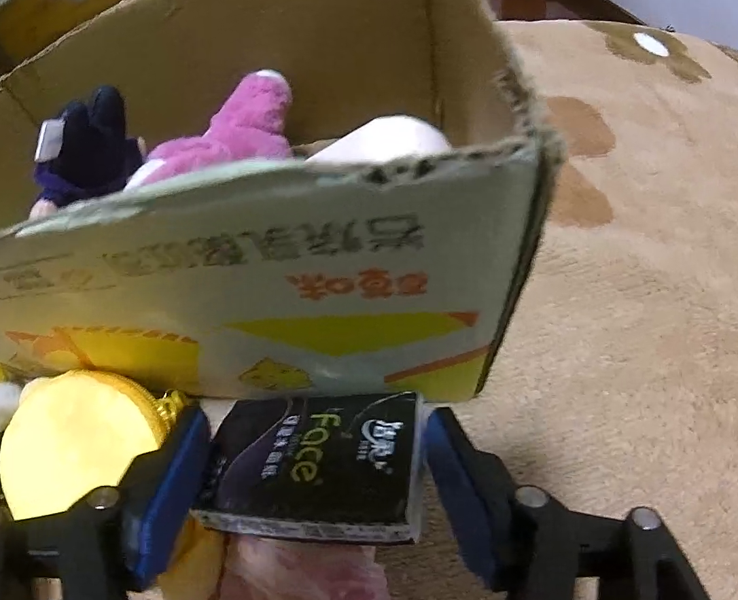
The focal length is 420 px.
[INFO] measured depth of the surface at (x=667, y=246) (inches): 6.1
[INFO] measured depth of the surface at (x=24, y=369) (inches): 5.7
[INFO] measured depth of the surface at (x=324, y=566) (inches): 3.8
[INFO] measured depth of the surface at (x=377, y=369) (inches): 4.4
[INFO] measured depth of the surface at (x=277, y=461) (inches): 4.2
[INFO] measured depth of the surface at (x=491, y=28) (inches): 2.7
